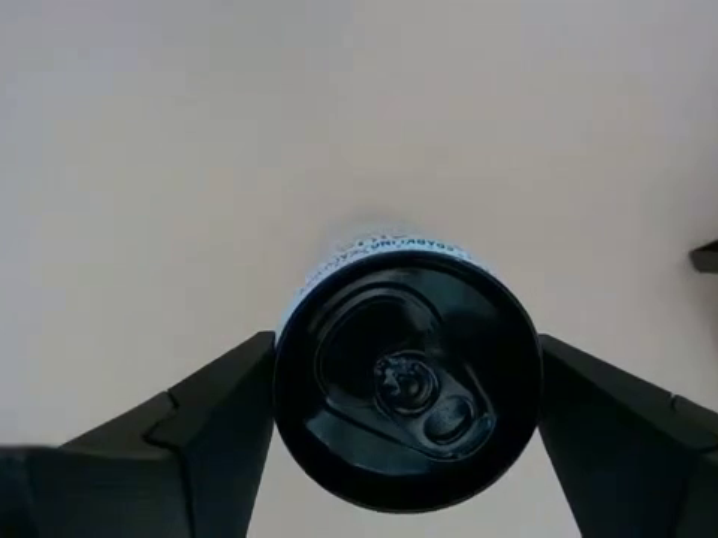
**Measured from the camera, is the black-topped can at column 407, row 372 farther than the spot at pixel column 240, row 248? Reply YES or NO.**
NO

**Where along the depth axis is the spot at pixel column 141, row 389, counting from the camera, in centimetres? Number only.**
26.4

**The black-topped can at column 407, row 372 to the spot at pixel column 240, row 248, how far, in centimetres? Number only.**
18.4

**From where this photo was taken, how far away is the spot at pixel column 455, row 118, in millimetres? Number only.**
250

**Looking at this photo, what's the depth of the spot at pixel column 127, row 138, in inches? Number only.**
10.3

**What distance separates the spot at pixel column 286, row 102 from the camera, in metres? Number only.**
0.255

